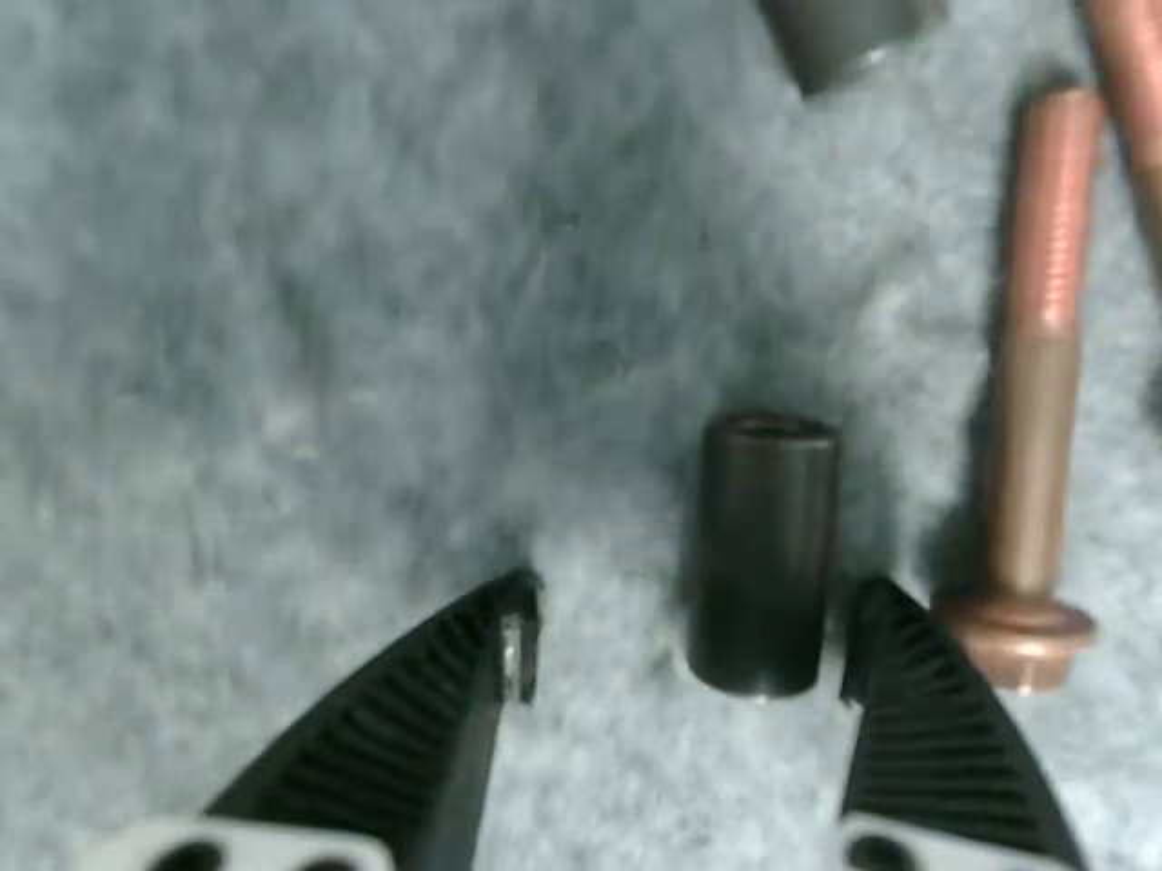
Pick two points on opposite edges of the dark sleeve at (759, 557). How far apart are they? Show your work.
Real size ≈ 3.6 cm
Endpoints: (744, 696), (775, 413)
Size in pixels = √((775 − 744)² + (696 − 413)²) = 285 px
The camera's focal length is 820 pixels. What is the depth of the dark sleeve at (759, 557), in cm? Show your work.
Distance = focal length × real size / size in pixels = 820 × 3.6 / 285 = 10.4 cm
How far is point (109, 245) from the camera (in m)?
0.10
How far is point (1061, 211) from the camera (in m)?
0.10
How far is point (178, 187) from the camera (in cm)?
10.1
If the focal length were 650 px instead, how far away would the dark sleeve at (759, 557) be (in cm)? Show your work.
Distance = focal length × real size / size in pixels = 650 × 3.6 / 285 = 8.2 cm
